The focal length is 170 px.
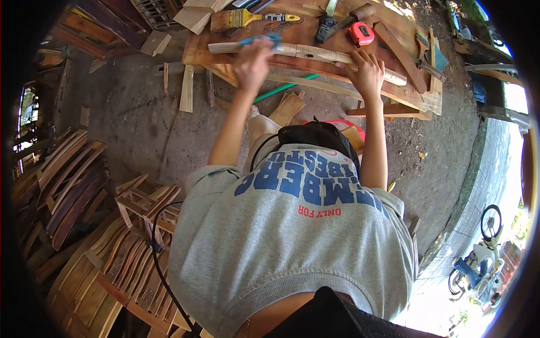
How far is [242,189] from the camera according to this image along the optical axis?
0.226 m

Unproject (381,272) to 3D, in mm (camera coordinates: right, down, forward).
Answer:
(140, 129, 160)

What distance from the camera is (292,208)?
0.687ft

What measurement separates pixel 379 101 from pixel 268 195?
0.326 m

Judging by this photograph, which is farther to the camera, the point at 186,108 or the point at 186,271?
the point at 186,108

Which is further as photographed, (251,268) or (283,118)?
(283,118)

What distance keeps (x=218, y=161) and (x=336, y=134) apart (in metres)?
0.282

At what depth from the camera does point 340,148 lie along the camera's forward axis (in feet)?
1.254

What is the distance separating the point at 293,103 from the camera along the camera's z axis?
1.180m

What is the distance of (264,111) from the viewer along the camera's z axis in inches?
48.67

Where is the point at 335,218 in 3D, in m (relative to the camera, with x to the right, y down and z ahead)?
(0.080, 0.060, 0.204)

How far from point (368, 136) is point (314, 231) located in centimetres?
26.6

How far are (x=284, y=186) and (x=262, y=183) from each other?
0.090 ft

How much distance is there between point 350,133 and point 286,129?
47.2 centimetres

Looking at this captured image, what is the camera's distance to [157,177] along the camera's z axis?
4.689 ft

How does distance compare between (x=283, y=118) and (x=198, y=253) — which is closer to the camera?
(x=198, y=253)

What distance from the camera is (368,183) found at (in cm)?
33.8

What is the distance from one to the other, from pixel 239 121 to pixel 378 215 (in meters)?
0.324

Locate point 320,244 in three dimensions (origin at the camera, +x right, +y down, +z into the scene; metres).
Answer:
(0.056, 0.086, 0.184)

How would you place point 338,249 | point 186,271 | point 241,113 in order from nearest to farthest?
point 186,271 < point 338,249 < point 241,113

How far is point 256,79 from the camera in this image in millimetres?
344

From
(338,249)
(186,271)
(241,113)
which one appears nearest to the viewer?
(186,271)

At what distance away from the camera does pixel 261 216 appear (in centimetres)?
19.2
